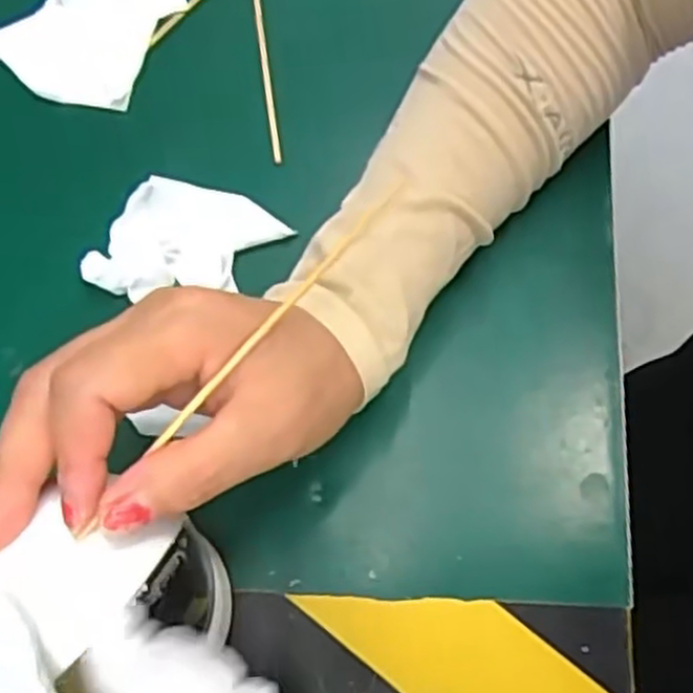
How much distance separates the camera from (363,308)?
0.283m

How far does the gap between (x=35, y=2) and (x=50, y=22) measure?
0.012m

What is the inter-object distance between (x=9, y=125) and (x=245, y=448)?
237 millimetres

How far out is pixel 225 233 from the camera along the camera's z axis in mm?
352

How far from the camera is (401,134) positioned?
321 mm

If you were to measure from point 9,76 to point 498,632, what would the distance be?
1.076ft

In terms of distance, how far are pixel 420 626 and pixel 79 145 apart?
26.3cm

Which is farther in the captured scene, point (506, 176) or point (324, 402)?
point (506, 176)

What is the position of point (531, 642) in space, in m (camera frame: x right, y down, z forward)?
(0.068, 0.109, 0.287)

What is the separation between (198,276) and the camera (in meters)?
0.339

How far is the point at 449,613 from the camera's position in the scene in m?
0.293

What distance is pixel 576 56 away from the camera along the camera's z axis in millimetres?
321

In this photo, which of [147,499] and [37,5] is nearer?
[147,499]

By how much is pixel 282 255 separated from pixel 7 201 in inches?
4.99

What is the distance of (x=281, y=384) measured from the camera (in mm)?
249

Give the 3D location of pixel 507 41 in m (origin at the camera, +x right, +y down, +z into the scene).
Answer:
(0.061, -0.112, 0.318)

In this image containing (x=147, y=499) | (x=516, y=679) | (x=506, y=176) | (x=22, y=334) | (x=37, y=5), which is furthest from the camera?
(x=37, y=5)

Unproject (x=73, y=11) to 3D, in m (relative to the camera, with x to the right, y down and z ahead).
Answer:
(-0.126, -0.154, 0.414)

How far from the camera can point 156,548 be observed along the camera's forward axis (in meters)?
0.239

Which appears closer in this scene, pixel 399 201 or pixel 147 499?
pixel 147 499

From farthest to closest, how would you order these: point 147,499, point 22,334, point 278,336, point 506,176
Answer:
point 22,334 > point 506,176 > point 278,336 > point 147,499

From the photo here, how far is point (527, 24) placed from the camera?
32.0 cm

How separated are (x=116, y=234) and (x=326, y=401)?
0.467ft
